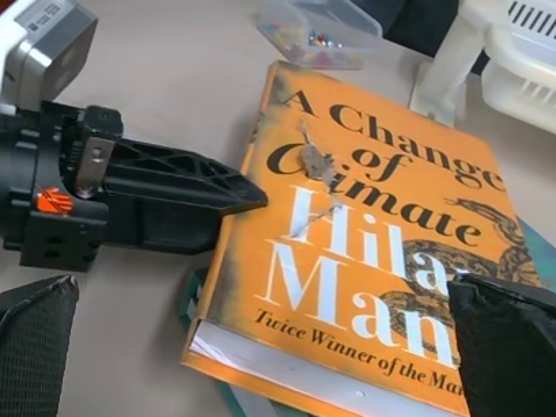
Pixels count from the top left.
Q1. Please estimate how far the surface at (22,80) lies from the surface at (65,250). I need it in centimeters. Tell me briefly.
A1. About 6.8 centimetres.

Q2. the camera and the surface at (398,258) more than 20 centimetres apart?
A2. yes

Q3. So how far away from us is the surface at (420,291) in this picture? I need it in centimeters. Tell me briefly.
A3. It's roughly 24.8 centimetres from the lens.

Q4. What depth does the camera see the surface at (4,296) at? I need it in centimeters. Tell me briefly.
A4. Around 8.1 centimetres.

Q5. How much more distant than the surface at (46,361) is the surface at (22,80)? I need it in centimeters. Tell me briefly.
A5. Roughly 11.7 centimetres.

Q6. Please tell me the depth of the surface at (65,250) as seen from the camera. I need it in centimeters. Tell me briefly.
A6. About 20.3 centimetres from the camera.

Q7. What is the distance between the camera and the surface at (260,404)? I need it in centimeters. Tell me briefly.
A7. Looks like 21.8 centimetres.

